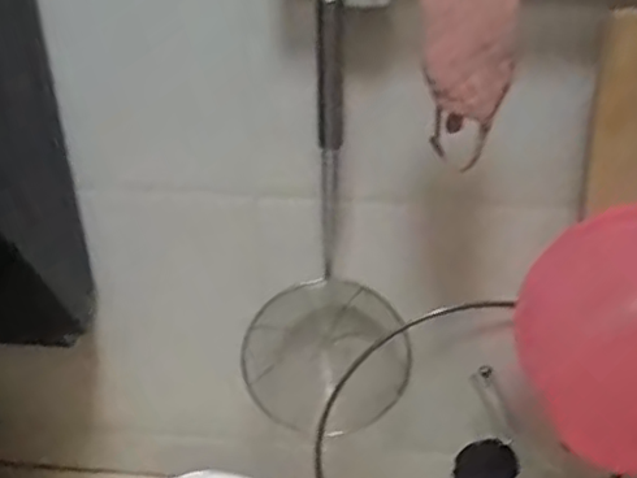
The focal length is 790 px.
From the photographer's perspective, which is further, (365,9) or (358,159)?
(358,159)

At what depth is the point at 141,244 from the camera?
0.765 metres

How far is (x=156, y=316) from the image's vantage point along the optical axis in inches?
30.98

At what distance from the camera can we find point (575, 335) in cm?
62.2

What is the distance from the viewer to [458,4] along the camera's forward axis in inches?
19.88

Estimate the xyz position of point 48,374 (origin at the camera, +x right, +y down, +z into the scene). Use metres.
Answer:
(-0.292, 0.147, 0.859)

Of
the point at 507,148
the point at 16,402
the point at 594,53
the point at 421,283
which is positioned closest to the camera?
the point at 594,53

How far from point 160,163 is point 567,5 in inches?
14.70

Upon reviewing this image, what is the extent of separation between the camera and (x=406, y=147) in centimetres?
67.4

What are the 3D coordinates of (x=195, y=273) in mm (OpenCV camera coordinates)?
(-118, 33, 763)

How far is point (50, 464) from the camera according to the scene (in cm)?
90.8

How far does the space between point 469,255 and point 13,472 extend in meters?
0.584

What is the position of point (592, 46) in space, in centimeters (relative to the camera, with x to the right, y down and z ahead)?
(19.3, -13.6, 55.6)

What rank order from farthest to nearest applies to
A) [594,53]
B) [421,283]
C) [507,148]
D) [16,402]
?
[16,402] > [421,283] > [507,148] > [594,53]

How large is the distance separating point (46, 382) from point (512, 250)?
519 mm

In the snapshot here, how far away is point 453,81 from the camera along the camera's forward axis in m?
0.523

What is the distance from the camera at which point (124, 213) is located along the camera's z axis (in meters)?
0.754

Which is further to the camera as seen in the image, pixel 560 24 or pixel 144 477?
pixel 144 477

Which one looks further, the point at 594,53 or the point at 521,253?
the point at 521,253

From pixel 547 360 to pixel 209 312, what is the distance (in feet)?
1.059

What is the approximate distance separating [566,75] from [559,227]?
0.454 ft

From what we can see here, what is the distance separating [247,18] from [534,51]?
22.5 cm

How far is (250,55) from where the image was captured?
648mm
